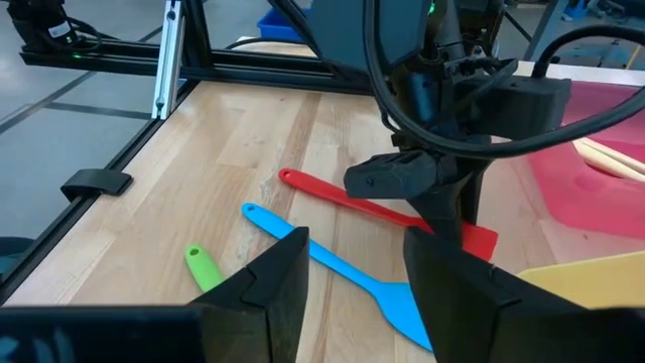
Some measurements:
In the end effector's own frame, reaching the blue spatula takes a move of four centimetres to the right, eleven centimetres down and eleven centimetres forward.
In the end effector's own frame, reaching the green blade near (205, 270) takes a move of ten centimetres to the left, nine centimetres down and eleven centimetres forward.
